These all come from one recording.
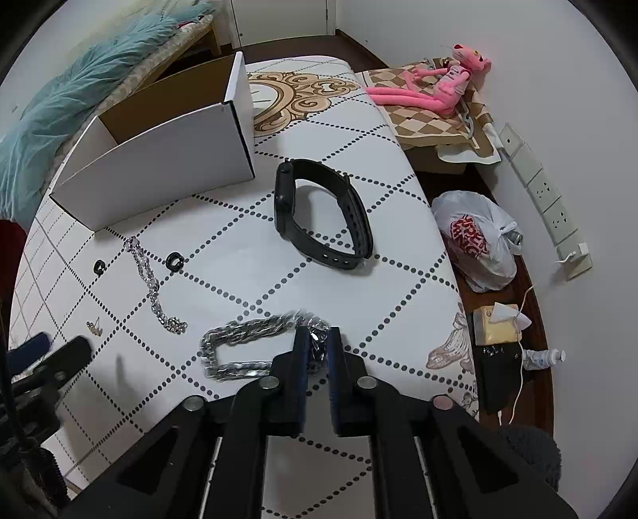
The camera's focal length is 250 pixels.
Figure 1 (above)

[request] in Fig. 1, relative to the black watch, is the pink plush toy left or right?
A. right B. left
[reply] A.
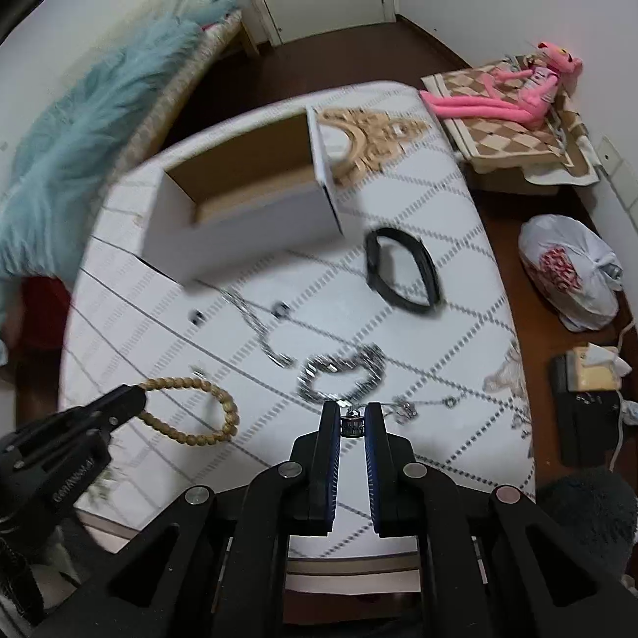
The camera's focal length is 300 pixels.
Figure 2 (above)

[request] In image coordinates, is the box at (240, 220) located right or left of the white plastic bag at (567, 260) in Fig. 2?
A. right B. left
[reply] B.
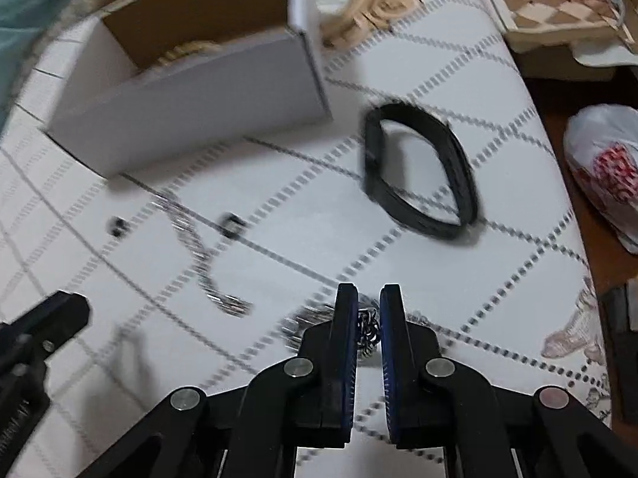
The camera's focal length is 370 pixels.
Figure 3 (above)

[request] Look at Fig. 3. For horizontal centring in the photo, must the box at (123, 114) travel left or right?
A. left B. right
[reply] B.
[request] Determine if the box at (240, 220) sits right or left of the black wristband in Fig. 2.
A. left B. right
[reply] A.
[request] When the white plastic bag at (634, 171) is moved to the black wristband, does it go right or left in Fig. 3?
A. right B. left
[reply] B.
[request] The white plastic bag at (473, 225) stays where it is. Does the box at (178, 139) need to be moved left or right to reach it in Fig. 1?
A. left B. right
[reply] B.
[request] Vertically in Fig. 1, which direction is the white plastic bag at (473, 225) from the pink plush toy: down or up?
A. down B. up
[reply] A.
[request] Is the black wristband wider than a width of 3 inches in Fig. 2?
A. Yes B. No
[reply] B.
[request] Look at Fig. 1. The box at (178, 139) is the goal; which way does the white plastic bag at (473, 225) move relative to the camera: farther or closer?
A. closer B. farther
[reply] A.
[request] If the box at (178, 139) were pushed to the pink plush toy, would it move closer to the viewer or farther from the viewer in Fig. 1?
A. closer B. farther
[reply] B.
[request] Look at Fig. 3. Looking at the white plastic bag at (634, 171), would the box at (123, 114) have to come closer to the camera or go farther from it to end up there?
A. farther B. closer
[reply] A.
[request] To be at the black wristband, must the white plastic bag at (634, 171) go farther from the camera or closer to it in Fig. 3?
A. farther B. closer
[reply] B.
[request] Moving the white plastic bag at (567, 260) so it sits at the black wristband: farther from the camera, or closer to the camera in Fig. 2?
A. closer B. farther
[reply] A.
